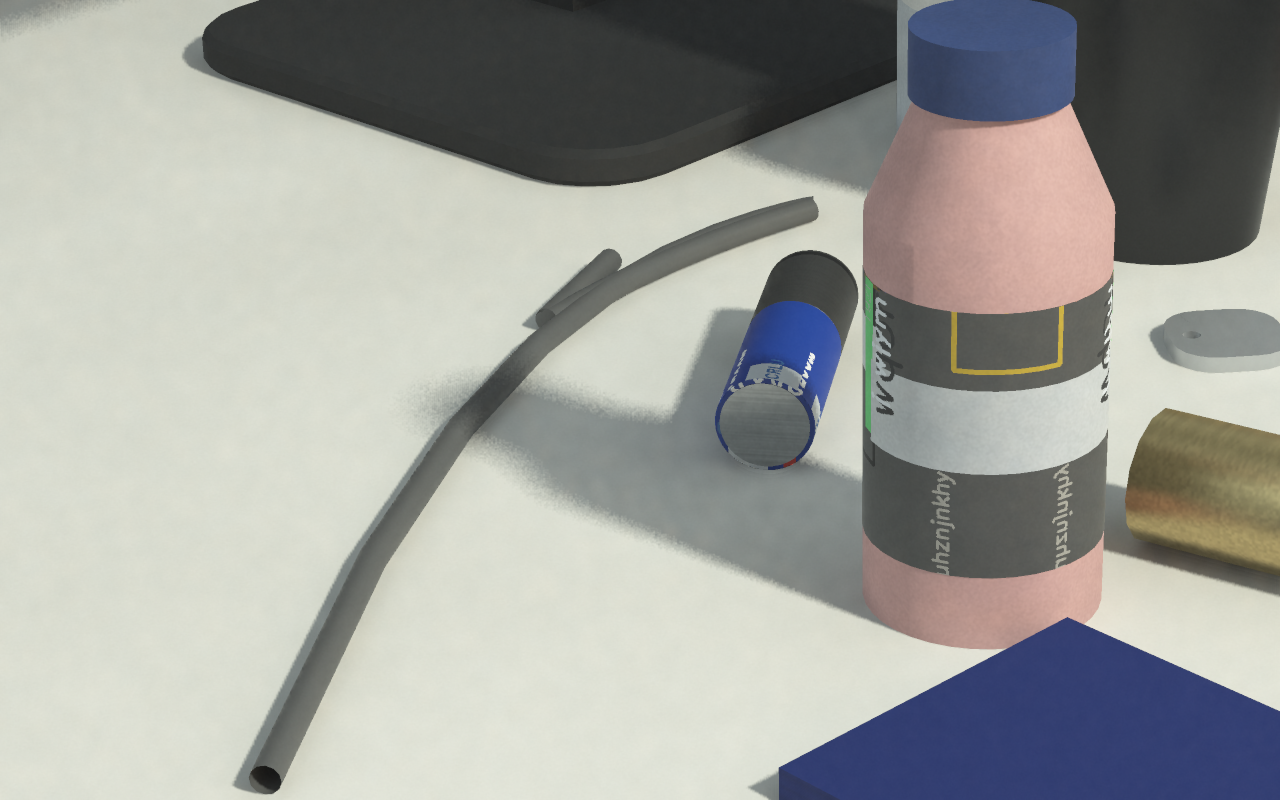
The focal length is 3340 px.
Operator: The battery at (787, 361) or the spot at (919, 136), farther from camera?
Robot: The battery at (787, 361).
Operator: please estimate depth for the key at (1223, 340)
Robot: 739 mm or so.
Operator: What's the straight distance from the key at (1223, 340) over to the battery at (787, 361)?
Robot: That's roughly 108 mm.
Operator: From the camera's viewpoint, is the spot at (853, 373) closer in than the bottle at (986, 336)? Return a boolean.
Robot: False
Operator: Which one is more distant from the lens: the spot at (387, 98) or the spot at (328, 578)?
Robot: The spot at (387, 98), I'd say.
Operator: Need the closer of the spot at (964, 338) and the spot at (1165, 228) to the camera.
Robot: The spot at (964, 338), I think.
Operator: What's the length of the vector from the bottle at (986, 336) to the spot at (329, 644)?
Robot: Approximately 134 mm.
